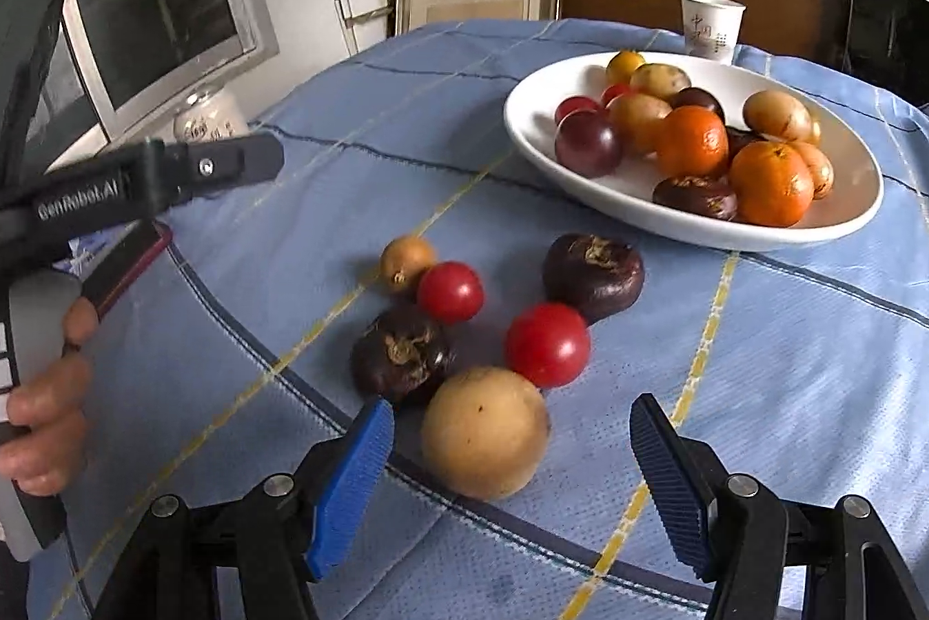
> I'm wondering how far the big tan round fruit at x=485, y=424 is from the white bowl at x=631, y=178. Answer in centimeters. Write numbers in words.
Seventeen centimetres
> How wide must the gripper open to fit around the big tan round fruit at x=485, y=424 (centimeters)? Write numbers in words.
Four centimetres
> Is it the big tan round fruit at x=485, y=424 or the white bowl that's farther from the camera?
The white bowl
